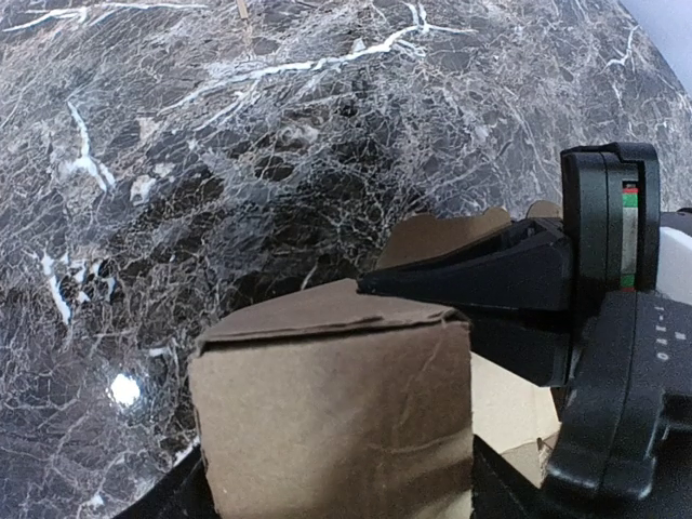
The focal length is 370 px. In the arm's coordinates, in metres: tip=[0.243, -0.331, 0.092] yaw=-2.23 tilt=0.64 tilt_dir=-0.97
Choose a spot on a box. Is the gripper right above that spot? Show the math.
Box: at (336, 422)
Spot straight below the gripper: (345, 457)
Error right in the image: about -0.008 m
Error up in the image: about 0.017 m
Image right, in the arm's axes = (cos(yaw), sin(yaw)) = (cos(-2.23), sin(-2.23)) = (-0.612, -0.790)
Image up, in the arm's axes = (-sin(yaw), cos(yaw)) = (0.790, -0.612)
Move = error right * image right + error up * image up = -0.008 * (-0.612, -0.790) + 0.017 * (0.790, -0.612) = (0.018, -0.004) m
Goal = tip + move = (0.243, -0.331) + (0.018, -0.004) = (0.261, -0.335) m
Length of the move = sqrt(0.018^2 + (-0.004)^2) = 0.018 m
Lined up (within 0.02 m)? 0.018 < 0.02, so yes
